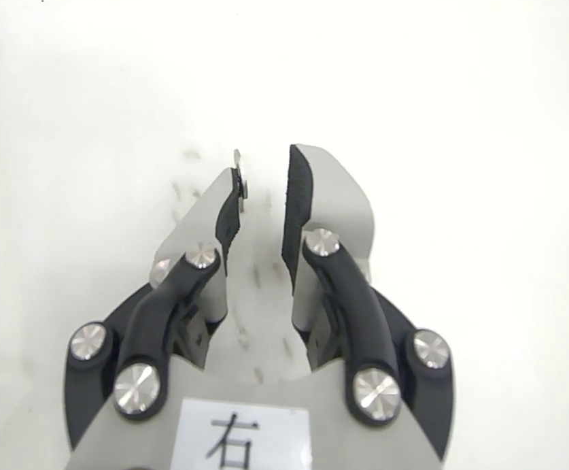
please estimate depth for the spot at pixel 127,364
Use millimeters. I'd estimate 65 mm.
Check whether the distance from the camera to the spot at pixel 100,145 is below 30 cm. Yep.
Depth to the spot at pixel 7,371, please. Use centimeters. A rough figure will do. Around 11 cm.
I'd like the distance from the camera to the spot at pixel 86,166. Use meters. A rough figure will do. I'd estimate 0.13 m.
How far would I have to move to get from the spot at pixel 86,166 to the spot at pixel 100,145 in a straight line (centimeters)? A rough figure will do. It's about 1 cm.
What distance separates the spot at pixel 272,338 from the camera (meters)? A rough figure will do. Roughly 0.13 m.
